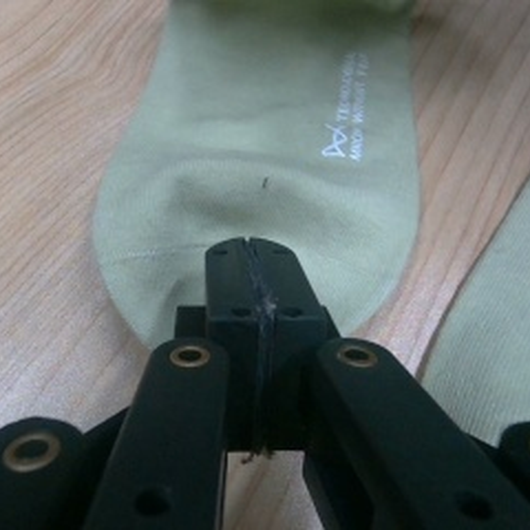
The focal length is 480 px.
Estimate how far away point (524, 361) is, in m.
0.105
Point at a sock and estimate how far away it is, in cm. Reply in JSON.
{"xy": [268, 149], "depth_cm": 11.8}
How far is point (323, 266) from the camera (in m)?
0.103
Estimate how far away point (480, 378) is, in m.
0.105
